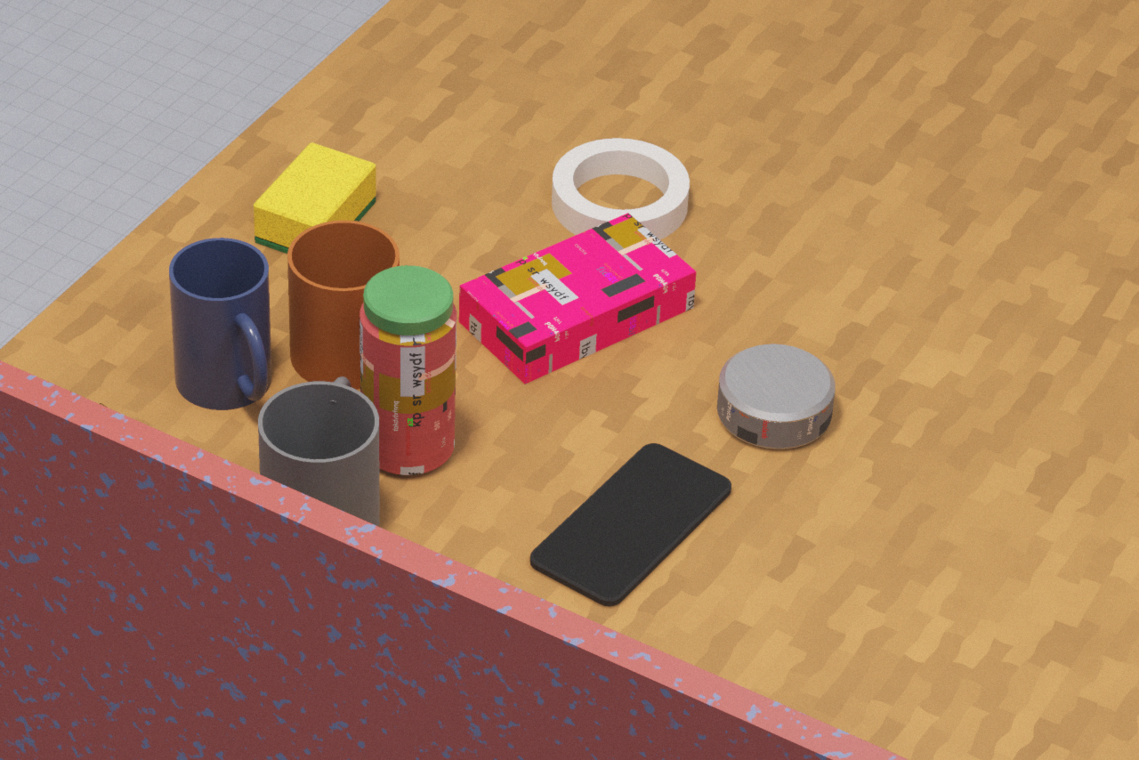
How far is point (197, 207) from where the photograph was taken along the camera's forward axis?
102.04 inches

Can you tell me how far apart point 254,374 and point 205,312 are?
5.6 cm

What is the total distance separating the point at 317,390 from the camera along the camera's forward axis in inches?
90.59

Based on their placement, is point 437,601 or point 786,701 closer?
point 437,601

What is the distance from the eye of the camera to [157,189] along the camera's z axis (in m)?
3.800

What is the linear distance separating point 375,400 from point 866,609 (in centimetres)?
37.3

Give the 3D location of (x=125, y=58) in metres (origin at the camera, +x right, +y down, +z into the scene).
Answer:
(-0.537, -0.389, 3.989)

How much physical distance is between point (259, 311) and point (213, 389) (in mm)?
72

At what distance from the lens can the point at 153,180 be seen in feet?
12.507

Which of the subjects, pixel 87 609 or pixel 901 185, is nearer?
pixel 87 609

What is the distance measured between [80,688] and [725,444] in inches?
24.81

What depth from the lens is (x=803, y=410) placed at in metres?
2.385

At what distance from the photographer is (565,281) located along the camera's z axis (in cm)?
248.1

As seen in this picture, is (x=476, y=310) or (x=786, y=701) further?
(x=476, y=310)

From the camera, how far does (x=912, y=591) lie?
7.544ft

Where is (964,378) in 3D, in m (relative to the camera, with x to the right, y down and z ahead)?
(0.296, -0.001, 2.471)

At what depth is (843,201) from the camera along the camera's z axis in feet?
8.621
